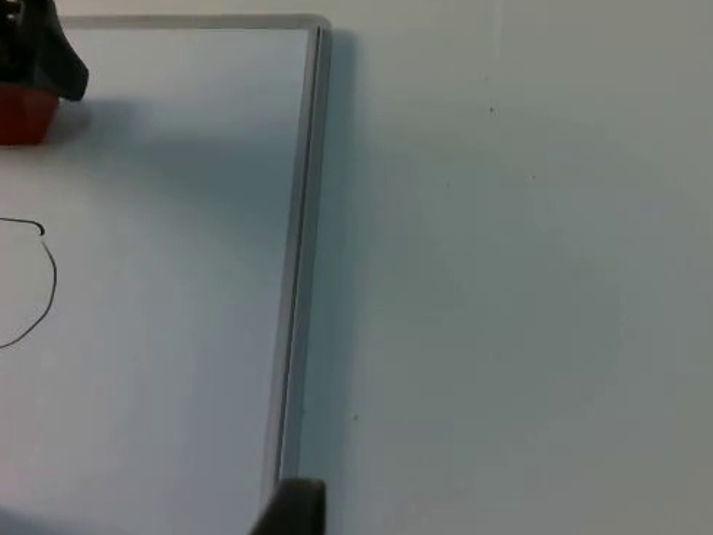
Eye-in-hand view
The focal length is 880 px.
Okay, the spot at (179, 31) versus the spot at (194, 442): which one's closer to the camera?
The spot at (194, 442).
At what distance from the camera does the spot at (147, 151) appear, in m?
About 0.578 meters.
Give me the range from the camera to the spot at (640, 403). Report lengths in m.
About 0.437 meters.
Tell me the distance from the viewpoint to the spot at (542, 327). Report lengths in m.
About 0.472 meters.
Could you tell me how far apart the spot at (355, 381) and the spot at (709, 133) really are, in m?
About 0.294 meters.
